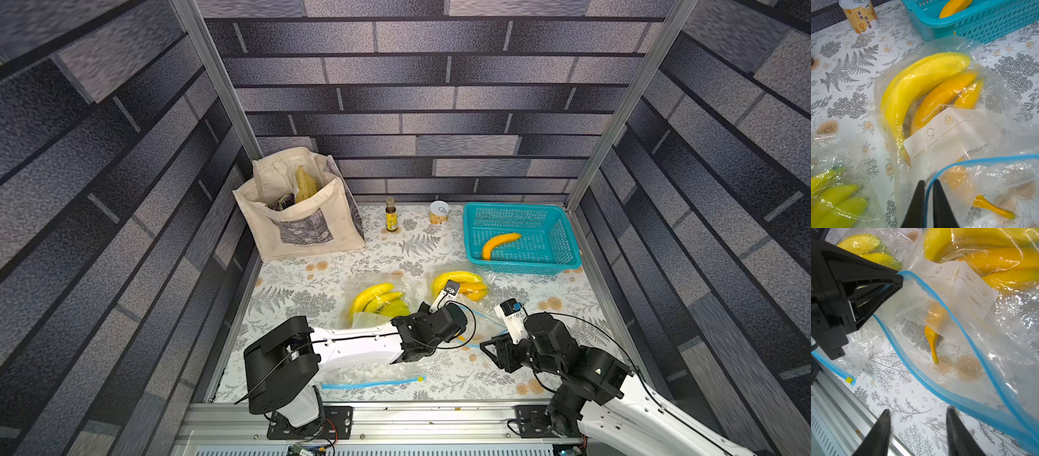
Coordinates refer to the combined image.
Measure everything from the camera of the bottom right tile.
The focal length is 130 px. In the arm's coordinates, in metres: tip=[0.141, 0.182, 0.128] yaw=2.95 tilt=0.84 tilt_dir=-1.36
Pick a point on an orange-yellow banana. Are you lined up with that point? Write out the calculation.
Orange-yellow banana: pixel (934, 334)
Spot straight below the gripper: (946, 400)
Gap right in the picture ≈ -0.011 m
Gap up in the picture ≈ 0.095 m
Picture right, in the arm's axes = (cos(yaw), sin(yaw)) = (cos(2.95), sin(2.95)) = (-0.982, 0.190)
Picture up, in the arm's axes = (-sin(yaw), cos(yaw)) = (-0.190, -0.982)
Move = gap right * picture right + gap up * picture up = -0.011 * (-0.982, 0.190) + 0.095 * (-0.190, -0.982) = (-0.007, -0.095) m
Target = tip + move = (0.141, 0.182) + (-0.007, -0.095) = (0.134, 0.087) m
Distance to move = sqrt((-0.007)^2 + (-0.095)^2) = 0.095 m
Lined up (within 0.02 m)? 0.095 >= 0.02, so no
